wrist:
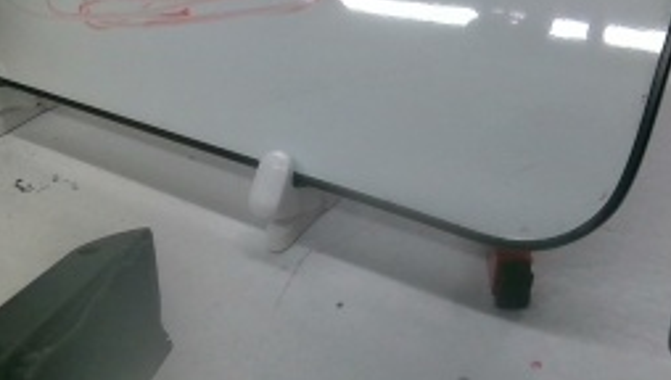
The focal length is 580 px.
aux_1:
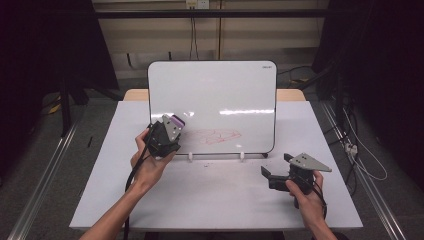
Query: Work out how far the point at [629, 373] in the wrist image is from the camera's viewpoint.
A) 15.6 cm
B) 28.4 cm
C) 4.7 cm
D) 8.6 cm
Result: A
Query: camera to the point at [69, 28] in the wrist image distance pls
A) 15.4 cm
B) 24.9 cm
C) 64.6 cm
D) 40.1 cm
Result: B
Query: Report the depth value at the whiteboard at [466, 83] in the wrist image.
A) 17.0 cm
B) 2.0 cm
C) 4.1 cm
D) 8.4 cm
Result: A
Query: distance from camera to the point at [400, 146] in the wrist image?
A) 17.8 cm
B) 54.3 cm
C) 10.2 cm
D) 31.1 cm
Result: A
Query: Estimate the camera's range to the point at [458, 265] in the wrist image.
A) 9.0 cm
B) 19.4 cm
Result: B
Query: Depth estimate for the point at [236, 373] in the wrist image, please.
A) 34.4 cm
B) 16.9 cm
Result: B
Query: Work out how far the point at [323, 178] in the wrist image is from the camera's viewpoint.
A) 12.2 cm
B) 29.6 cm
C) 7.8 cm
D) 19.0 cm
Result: D
